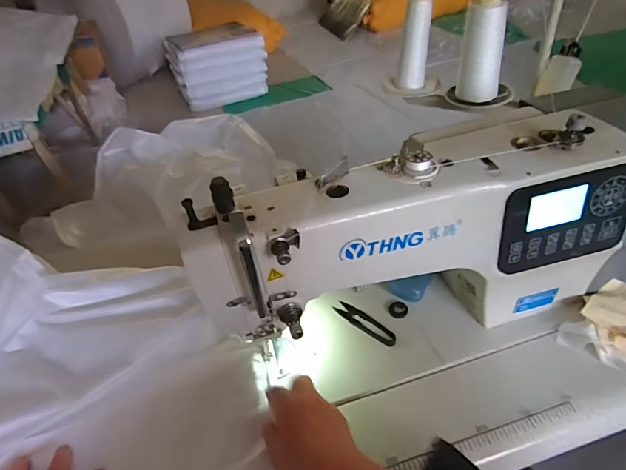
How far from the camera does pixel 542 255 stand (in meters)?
0.445

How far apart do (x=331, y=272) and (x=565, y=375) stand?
30.0 cm

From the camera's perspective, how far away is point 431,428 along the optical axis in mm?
452

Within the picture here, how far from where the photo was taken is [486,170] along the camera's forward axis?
1.330ft

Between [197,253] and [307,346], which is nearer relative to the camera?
[197,253]

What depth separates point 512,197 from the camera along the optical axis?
399mm

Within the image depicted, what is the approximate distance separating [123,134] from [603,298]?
1.745 meters

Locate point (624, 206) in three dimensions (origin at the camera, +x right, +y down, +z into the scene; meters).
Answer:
(0.327, -0.030, 0.439)

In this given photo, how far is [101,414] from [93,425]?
0.042 ft

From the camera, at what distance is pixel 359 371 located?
52.3 cm

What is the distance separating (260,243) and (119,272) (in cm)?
28.5

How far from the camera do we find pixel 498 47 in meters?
0.737

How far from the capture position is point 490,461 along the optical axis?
428 millimetres

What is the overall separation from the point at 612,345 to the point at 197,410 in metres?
0.471

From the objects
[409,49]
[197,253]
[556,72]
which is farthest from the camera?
[409,49]

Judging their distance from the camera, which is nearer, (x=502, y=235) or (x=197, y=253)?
(x=197, y=253)

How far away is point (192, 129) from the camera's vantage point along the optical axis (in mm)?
1912

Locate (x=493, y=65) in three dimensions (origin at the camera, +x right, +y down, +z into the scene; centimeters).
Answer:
(32.6, -30.5, 75.7)

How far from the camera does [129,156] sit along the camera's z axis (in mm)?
1665

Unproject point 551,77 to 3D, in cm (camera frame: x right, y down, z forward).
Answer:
(41.7, -27.5, 73.3)

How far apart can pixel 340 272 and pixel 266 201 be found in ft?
0.325

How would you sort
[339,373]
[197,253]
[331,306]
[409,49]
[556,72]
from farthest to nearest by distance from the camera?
[409,49]
[556,72]
[331,306]
[339,373]
[197,253]

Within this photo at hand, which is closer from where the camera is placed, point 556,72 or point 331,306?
point 331,306
